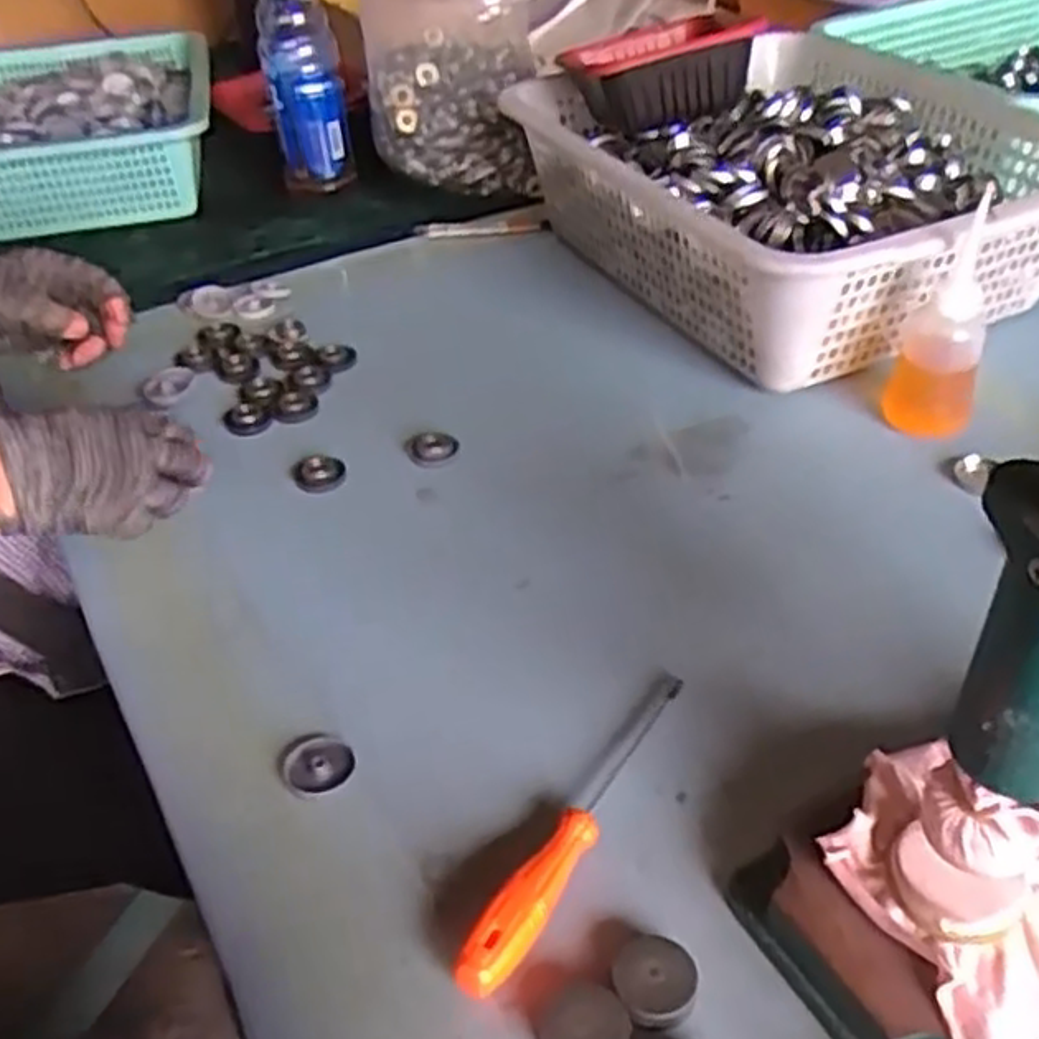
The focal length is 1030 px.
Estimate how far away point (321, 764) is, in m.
0.492
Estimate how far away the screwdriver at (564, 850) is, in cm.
45.9
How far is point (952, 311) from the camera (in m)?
0.647
